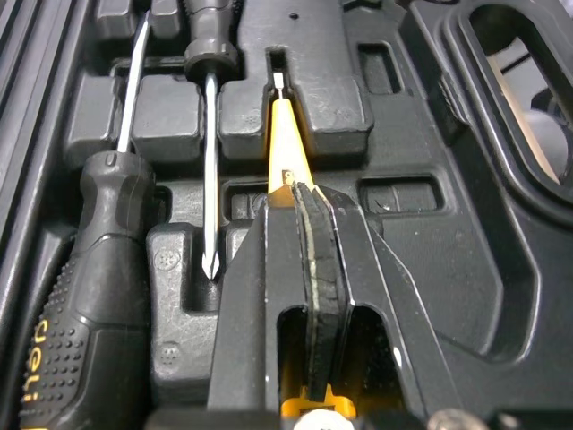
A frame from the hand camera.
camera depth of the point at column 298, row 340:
0.060 m
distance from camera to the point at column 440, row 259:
0.115 m
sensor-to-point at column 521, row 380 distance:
0.091 m
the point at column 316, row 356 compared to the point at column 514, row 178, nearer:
The point at column 316, row 356
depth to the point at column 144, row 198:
0.111 m
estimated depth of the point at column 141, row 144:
0.118 m
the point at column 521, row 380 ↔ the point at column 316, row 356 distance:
0.066 m
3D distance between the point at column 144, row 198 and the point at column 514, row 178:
0.124 m
